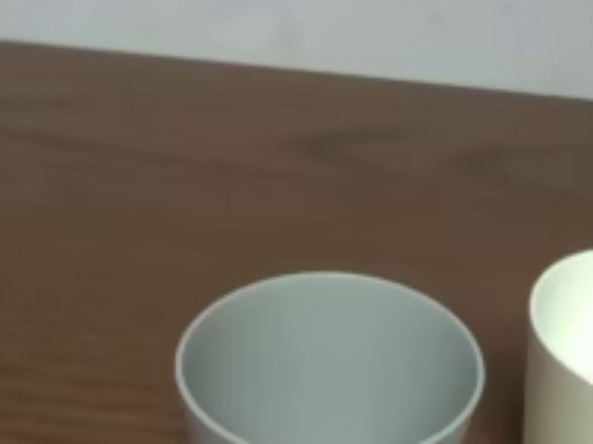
Input: I need the actual distance from the spot at (335,150) to the spot at (353,418), not the on-screen one.
Output: 249 mm
Input: What's the depth of the spot at (213,156) in this frame?
Output: 518 mm
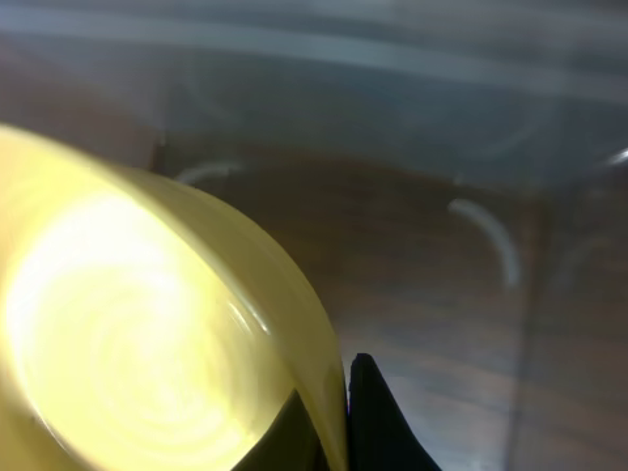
Input: I need the actual distance from the spot at (442,203) to the spot at (139,340), not the on-screen one.
Output: 114 mm
Input: What's the depth of the spot at (442,203) in this frame?
Output: 161 mm
